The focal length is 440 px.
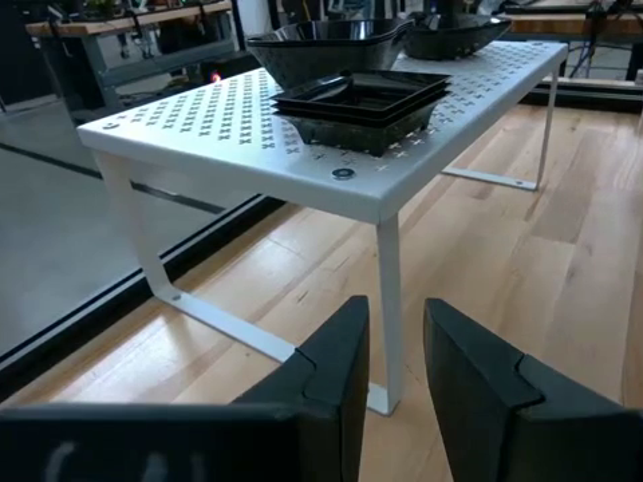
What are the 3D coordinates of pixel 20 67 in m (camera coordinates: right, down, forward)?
(-2.424, -1.406, 3.746)

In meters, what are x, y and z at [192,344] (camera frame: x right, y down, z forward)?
(-0.093, 0.076, 0.325)

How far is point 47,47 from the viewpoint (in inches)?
137.29

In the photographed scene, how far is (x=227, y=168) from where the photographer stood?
0.221 metres

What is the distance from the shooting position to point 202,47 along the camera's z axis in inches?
138.83

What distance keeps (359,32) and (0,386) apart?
0.353 meters

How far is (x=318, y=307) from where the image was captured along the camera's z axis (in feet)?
1.122

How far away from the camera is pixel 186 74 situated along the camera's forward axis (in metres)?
3.551

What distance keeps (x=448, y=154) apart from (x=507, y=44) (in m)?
0.271

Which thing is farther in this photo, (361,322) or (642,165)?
(642,165)

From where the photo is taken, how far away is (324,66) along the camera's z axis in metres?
0.283

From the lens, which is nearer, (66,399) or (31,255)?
(66,399)

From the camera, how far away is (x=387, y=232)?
0.189 meters

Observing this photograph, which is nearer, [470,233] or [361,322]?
[361,322]

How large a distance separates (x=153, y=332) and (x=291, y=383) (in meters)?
0.309

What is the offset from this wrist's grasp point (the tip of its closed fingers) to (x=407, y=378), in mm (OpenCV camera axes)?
(36, 69, 169)

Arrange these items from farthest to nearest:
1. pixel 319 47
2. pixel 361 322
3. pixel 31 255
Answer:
pixel 31 255, pixel 319 47, pixel 361 322

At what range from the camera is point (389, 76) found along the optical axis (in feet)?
0.812

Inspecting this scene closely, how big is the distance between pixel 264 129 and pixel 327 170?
0.248 ft

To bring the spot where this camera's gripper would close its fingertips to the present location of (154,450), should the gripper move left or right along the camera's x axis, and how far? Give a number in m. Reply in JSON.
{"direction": "left", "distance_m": 0.034}

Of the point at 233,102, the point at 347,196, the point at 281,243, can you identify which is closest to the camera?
the point at 347,196

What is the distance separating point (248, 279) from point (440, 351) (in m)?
0.309

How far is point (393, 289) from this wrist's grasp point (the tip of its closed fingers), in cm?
10.0

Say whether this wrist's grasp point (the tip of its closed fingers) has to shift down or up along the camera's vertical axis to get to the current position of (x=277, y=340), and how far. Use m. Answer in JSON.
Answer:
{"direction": "down", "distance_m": 0.052}

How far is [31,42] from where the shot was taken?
12.271 feet

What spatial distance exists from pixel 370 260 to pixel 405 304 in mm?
64

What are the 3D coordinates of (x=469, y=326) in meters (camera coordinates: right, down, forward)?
(0.030, 0.017, 0.086)
